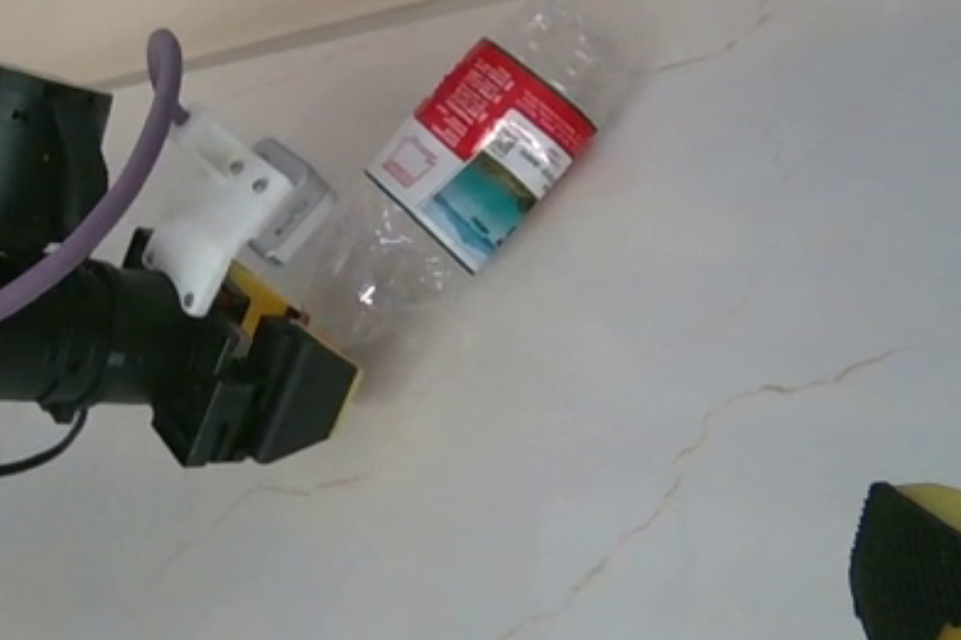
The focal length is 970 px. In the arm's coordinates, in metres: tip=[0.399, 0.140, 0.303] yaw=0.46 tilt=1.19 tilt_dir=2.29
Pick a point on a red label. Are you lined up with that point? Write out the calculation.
Red label: pixel (489, 82)
Where the gripper would land if it went straight down: below the picture
Error right in the picture ≈ -0.089 m
Error up in the picture ≈ 0.284 m
Picture right, in the arm's axes = (cos(yaw), sin(yaw)) = (cos(0.46), sin(0.46)) = (0.896, 0.444)
Picture up, in the arm's axes = (-sin(yaw), cos(yaw)) = (-0.444, 0.896)
Move = error right × picture right + error up × picture up = -0.089 × (0.896, 0.444) + 0.284 × (-0.444, 0.896) = (-0.206, 0.215) m
Goal = tip + move = (0.399, 0.140) + (-0.206, 0.215) = (0.193, 0.355) m
Distance to move = √((-0.206)² + 0.215²) = 0.298 m
Lined up (within 0.02 m)? 0.298 ≥ 0.02, so no
